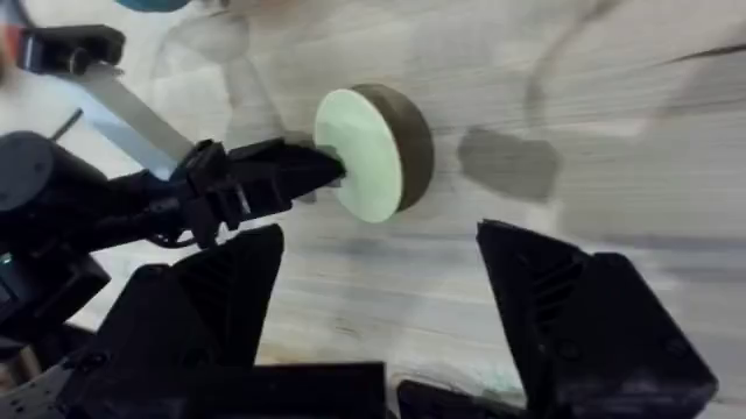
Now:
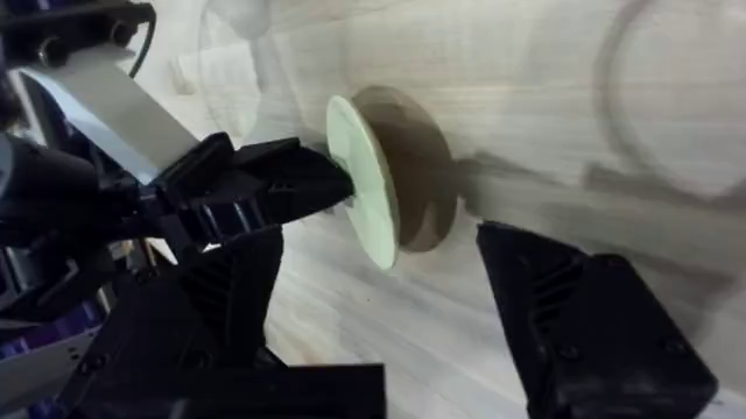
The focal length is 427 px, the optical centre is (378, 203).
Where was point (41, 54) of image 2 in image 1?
[71, 61]
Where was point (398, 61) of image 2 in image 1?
[380, 62]
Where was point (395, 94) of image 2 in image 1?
[379, 88]
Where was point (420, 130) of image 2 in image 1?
[402, 111]
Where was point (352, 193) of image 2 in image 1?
[344, 172]
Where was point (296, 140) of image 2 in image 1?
[280, 139]
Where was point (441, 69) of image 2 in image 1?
[417, 64]
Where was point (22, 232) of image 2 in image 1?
[42, 232]
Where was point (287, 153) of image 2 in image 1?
[277, 148]
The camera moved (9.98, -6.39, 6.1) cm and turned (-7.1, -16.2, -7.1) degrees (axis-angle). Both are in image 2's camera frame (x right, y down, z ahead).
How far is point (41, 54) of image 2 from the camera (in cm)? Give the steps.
In image 1: (71, 61)
Lens distortion: small
With the camera's turn undone = (71, 61) rotated by (7.1, 16.2, 7.1) degrees = (236, -3)
Shift in x = 236 - 41 = 195 px
Pixels from centre = 236 - 378 = -142 px
Depth = (focal length * move right - pixels from centre * move ahead) / shift = (427 * 9.98 - (-142) * 6.1) / 195 = (4261.46 - (-866.2)) / 195 = 5127.66 / 195 = 26.3 cm
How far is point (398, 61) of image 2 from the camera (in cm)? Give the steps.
In image 1: (380, 62)
Lens distortion: small
With the camera's turn undone = (380, 62) rotated by (7.1, 16.2, 7.1) degrees = (531, 1)
Shift in x = 531 - 398 = 133 px
Pixels from centre = 531 - 378 = 153 px
Depth = (focal length * move right - pixels from centre * move ahead) / shift = (427 * 9.98 - 153 * 6.1) / 133 = (4261.46 - 933.3) / 133 = 3328.16 / 133 = 25.0 cm
